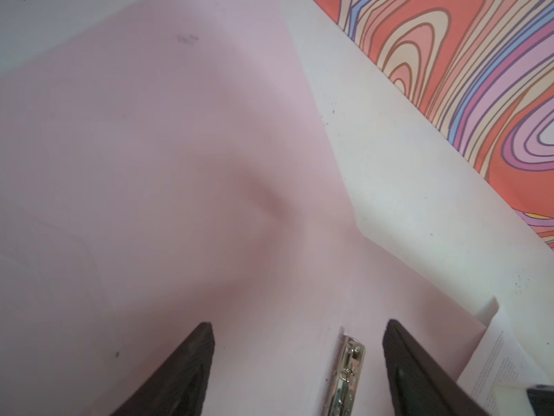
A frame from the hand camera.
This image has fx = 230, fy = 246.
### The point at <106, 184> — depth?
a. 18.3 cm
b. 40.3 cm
a.

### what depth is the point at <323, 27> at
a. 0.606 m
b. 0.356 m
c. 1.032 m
b.

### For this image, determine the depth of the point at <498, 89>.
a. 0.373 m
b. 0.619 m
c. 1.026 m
a.

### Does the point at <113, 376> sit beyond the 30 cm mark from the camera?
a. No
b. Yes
a.

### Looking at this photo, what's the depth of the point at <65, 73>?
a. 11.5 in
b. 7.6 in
b.

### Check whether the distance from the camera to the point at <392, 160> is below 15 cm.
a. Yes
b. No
b.

